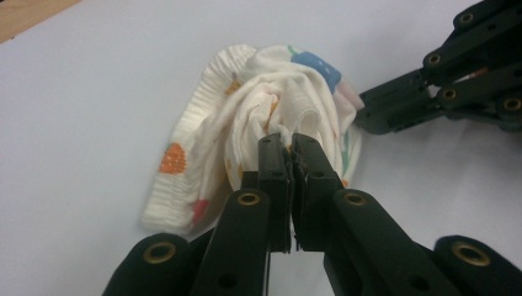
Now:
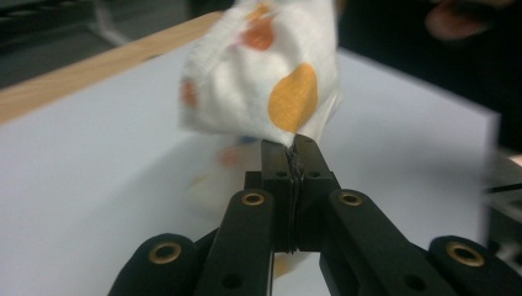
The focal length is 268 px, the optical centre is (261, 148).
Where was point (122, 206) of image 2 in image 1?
[102, 253]
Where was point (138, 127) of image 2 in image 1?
[121, 89]
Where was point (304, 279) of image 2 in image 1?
out of view
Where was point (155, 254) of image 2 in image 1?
on the gripper
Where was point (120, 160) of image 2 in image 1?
[93, 156]
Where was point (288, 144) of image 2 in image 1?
moved
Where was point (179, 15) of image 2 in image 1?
out of view
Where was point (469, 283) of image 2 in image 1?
on the gripper
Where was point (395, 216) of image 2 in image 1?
out of view
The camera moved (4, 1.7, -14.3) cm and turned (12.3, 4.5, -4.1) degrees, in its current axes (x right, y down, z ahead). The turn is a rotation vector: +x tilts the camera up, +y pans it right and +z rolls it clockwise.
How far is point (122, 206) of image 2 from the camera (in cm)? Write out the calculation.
In image 1: (102, 253)
Lens distortion: small
Corrected for the turn = (102, 253) rotated by (-12.3, -4.5, 4.1) degrees = (40, 320)
Shift in y = 320 - 206 = 114 px
Pixels from centre = 320 - 148 = 172 px
Depth = (focal length × move down - pixels from centre × move ahead) / shift = (268 × 1.7 - 172 × (-14.3)) / 114 = (455.6 - (-2459.6)) / 114 = 2915.2 / 114 = 25.6 cm
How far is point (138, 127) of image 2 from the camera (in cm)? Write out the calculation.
In image 1: (121, 89)
Lens distortion: small
Corrected for the turn = (121, 89) rotated by (-12.3, -4.5, 4.1) degrees = (100, 135)
Shift in x = 100 - 138 = -38 px
Pixels from centre = 100 - 261 = -161 px
Depth = (focal length × move right - pixels from centre × move ahead) / shift = (268 × 4 - (-161) × (-14.3)) / (-38) = (1072 - 2302.3) / (-38) = -1230.3 / (-38) = 32.4 cm
